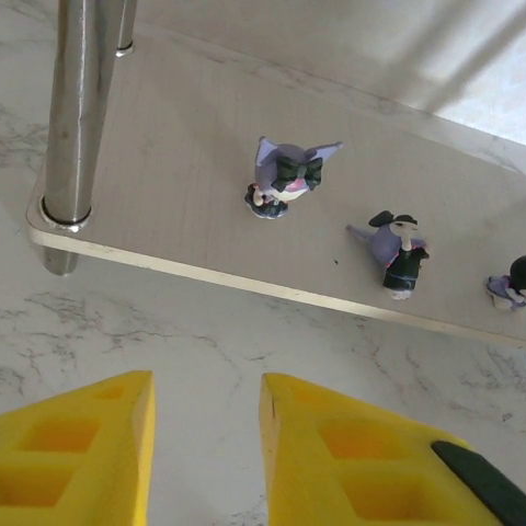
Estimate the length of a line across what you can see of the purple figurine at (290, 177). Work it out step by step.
True span ≈ 3.8 cm
Endpoints: (255, 168), (318, 185)
Span in pixels = √((318 − 255)² + (185 − 168)²) = 65 px
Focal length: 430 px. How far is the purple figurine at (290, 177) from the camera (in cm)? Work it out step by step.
Distance from the camera = focal length × true span ÷ span in pixels = 430 × 3.8 ÷ 65 = 25.1 cm
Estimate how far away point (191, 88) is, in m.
0.332
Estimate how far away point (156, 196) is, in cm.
27.1
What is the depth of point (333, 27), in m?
0.465
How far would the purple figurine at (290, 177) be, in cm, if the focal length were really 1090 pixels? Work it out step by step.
Distance from the camera = focal length × true span ÷ span in pixels = 1090 × 3.8 ÷ 65 = 63.7 cm
